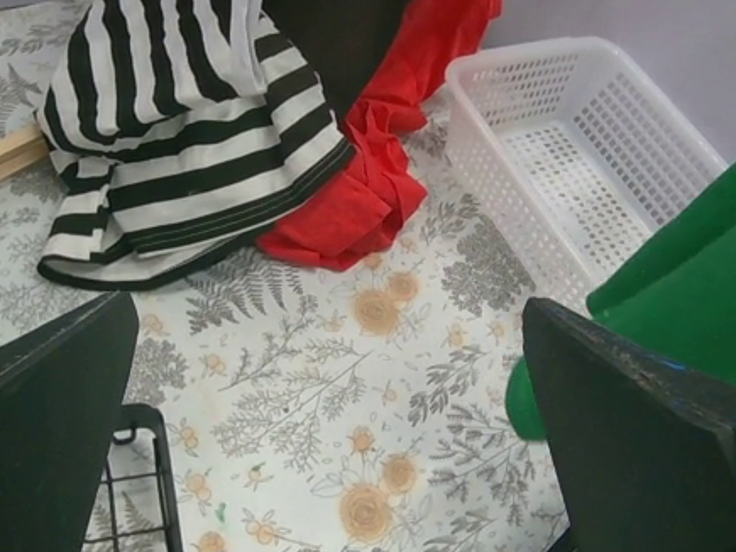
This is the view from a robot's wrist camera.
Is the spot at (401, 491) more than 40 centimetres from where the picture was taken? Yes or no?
yes

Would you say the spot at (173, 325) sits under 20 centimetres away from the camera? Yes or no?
no

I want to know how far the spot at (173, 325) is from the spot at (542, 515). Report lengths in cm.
33.5 centimetres

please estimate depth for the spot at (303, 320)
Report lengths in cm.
57.3 centimetres

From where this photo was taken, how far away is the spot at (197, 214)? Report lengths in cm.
51.9 centimetres

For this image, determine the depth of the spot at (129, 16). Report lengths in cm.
47.9 centimetres

